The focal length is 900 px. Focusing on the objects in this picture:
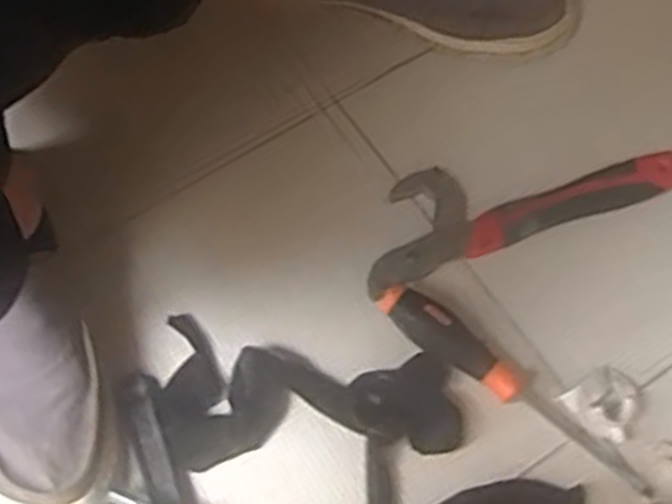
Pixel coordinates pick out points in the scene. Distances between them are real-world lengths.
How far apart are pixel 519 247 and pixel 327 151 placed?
15.9 centimetres

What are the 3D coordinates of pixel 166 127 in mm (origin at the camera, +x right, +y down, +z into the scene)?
(-126, -92, 669)

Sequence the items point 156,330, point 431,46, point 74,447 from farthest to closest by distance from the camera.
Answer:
point 431,46 > point 156,330 > point 74,447

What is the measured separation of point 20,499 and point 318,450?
7.12 inches

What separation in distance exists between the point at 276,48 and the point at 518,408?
328 mm

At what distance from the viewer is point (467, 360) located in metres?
0.58

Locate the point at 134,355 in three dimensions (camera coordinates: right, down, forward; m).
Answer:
(-0.134, 0.069, 0.599)

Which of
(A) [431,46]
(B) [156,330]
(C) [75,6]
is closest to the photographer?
(C) [75,6]

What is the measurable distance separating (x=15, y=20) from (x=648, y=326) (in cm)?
43.8

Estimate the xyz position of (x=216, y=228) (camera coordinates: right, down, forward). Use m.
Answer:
(-0.086, -0.017, 0.650)

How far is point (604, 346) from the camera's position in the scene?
23.68 inches

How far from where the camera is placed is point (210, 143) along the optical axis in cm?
67.3

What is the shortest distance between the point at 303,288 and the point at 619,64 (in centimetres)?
30.3

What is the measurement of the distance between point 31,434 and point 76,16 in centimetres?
24.7

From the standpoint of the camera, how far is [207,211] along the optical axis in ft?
2.15

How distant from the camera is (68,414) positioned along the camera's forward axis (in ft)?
1.79

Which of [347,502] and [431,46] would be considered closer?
[347,502]

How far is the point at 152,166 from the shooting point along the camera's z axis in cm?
65.7

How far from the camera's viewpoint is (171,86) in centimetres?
67.9

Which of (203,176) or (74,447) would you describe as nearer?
(74,447)

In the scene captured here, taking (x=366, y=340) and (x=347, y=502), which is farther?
(x=366, y=340)

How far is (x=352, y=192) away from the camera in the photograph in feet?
2.19

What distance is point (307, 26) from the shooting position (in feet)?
2.31
